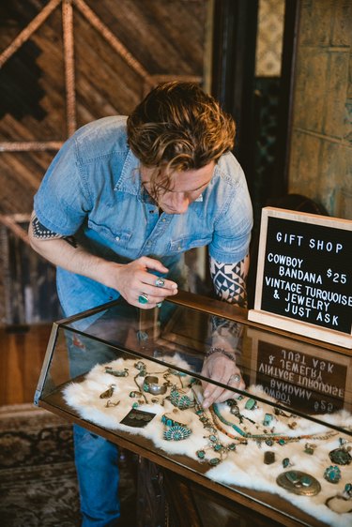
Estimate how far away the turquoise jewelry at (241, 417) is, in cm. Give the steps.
Opposite edges: (232, 399), (253, 423)
Real span ≈ 7.8 cm
Span in the image = sqrt((253 - 232)^2 + (423 - 399)^2) = 32 px
Focal length ≈ 580 px
Distance from the camera = focal length * real span / span in the image = 580 * 7.8 / 32 = 141.4 cm
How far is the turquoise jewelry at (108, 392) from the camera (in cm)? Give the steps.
Opposite edges: (100, 398), (115, 385)
Real span ≈ 5.2 cm
Span in the image = sqrt((115 - 100)^2 + (398 - 385)^2) = 20 px
Distance from the camera = focal length * real span / span in the image = 580 * 5.2 / 20 = 150.8 cm
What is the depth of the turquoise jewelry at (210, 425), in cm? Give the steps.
Opposite edges: (191, 389), (235, 446)
Real span ≈ 16.8 cm
Span in the image = sqrt((235 - 191)^2 + (446 - 389)^2) = 72 px
Distance from the camera = focal length * real span / span in the image = 580 * 16.8 / 72 = 135.3 cm
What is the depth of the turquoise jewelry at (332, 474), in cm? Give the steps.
Opposite edges: (332, 465), (332, 483)
Real span ≈ 3.8 cm
Span in the image = 483 - 465 = 18 px
Distance from the camera = focal length * real span / span in the image = 580 * 3.8 / 18 = 122.4 cm
